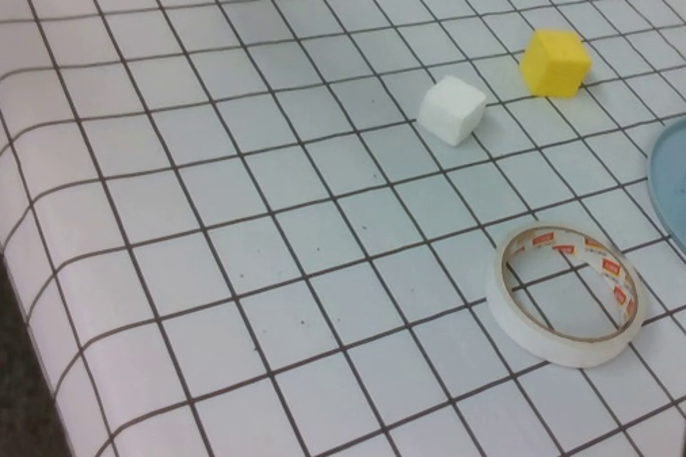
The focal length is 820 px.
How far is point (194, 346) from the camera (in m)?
0.397
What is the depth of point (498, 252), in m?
0.455
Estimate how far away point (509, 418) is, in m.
0.414
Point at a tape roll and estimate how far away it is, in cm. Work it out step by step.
Location: (563, 349)
Edges: (493, 265), (639, 329)
Apparent size = sqrt((639 - 493)^2 + (329 - 265)^2) = 159 px
Actual size ≈ 8.6 cm
Depth = focal length * actual size / apparent size = 820 * 8.6 / 159 = 44.4 cm
